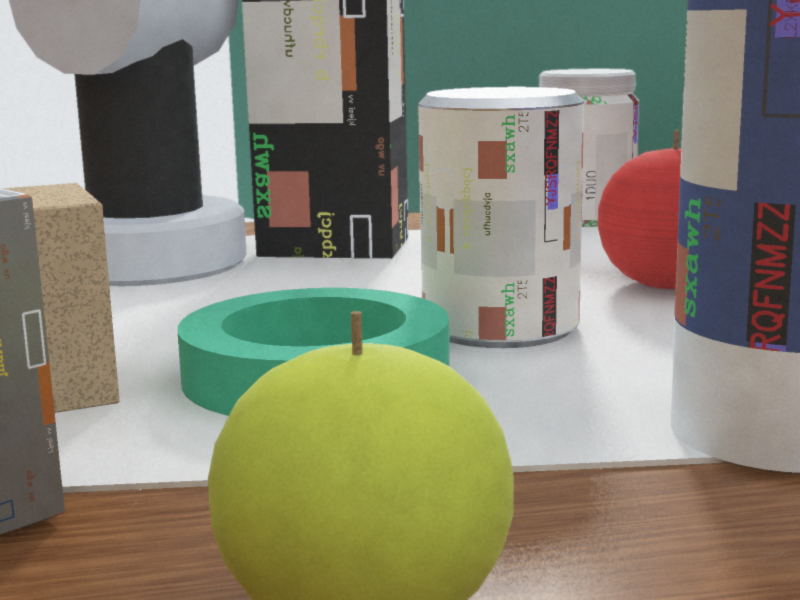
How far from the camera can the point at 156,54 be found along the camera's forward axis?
0.619 metres

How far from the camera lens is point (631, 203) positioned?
1.839 feet

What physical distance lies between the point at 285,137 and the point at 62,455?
0.330 m

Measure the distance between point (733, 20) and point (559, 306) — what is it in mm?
183

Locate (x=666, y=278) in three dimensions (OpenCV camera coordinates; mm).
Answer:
(137, -11, 568)

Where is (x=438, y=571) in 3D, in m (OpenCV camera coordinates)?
(0.008, 0.059, 0.242)

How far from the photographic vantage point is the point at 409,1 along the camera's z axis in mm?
5077

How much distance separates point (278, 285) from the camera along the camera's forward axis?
24.31 inches

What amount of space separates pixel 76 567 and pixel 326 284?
325 millimetres

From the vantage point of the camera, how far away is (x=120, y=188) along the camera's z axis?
631 mm

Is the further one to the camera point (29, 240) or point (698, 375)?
point (698, 375)

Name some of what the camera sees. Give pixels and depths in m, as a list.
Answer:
- can (502, 212): 0.473 m

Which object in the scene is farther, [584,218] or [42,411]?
[584,218]

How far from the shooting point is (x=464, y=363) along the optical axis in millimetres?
472

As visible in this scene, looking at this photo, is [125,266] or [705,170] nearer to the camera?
[705,170]

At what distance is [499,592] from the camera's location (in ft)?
0.948

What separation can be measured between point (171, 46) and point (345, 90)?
10.4 cm

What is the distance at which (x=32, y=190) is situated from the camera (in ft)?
1.463
